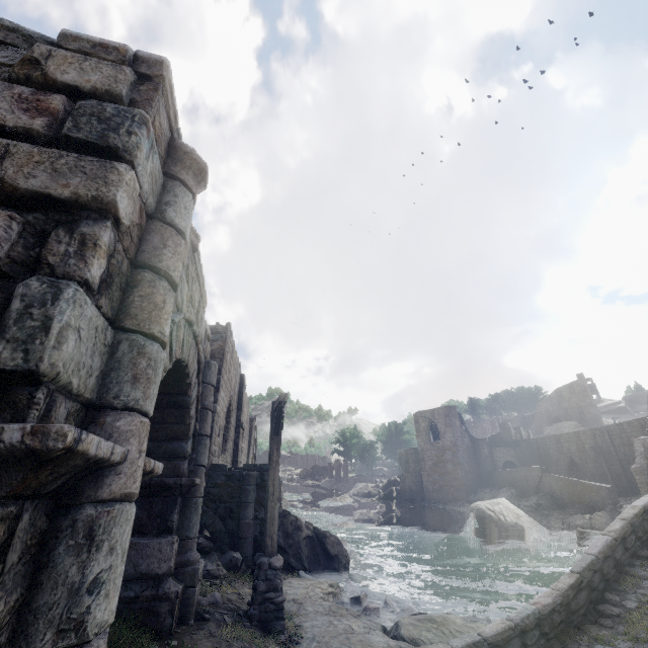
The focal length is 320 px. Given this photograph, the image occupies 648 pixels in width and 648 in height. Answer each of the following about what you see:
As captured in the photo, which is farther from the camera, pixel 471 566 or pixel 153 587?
pixel 471 566

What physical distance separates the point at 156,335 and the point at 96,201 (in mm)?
1126

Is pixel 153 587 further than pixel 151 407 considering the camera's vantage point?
Yes

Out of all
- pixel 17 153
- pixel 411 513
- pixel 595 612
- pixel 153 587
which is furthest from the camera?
pixel 411 513

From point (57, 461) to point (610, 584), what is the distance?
37.0 feet

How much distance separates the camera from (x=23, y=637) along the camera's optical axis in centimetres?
177

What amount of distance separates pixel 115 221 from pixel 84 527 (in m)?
2.14

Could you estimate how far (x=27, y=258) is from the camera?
2146 mm

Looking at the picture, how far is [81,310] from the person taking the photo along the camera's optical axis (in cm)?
208

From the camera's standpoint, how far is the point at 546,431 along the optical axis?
6725 centimetres

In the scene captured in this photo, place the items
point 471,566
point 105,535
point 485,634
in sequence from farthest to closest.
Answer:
point 471,566 > point 485,634 > point 105,535

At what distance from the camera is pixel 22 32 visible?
3.09 m

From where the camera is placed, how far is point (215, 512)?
36.0 feet

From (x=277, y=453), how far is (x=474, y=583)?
57.0 ft

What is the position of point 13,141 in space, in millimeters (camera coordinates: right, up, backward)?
(-2346, 1382, -2449)

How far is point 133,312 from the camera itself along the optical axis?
2756 mm

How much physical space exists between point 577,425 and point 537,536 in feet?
169

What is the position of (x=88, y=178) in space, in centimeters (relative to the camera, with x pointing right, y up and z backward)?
(-179, 111, -247)

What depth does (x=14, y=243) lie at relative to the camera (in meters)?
2.17

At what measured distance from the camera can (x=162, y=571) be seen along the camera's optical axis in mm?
5801

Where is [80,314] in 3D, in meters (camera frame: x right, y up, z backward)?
(-1.55, 0.06, -2.07)

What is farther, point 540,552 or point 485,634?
point 540,552

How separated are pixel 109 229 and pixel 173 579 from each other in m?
6.60
